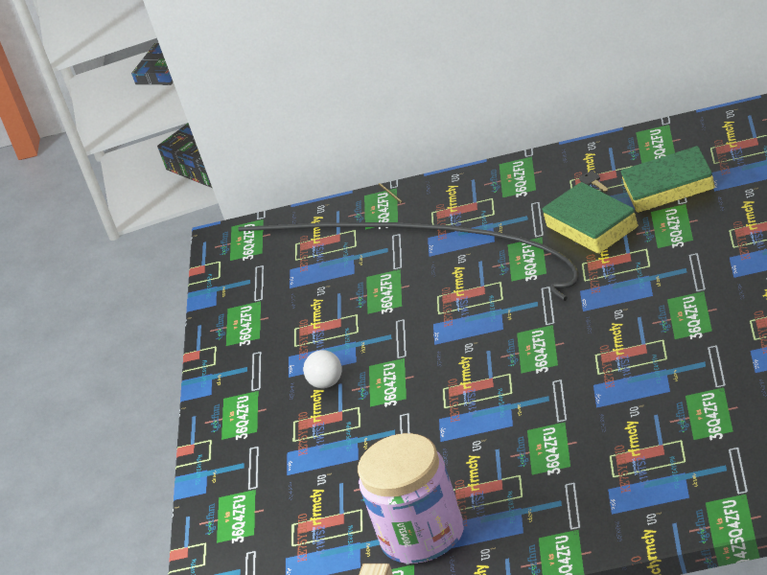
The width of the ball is 0.04 metres.
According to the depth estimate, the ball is 2.83 metres from the camera.
